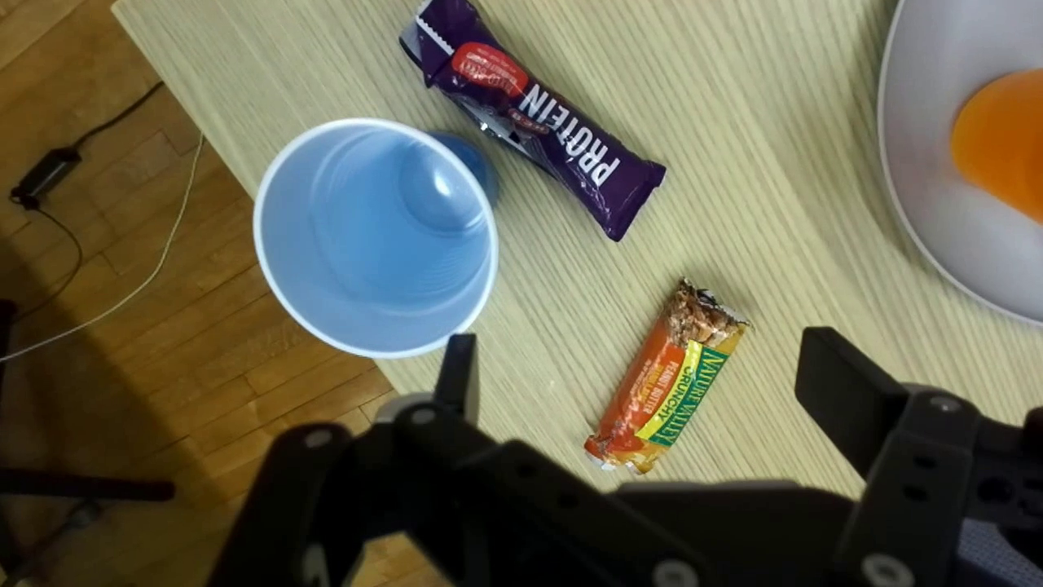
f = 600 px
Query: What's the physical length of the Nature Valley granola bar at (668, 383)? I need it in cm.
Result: close to 11.7 centimetres
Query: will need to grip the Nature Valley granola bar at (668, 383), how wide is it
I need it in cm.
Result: I'd put it at 4.3 centimetres.
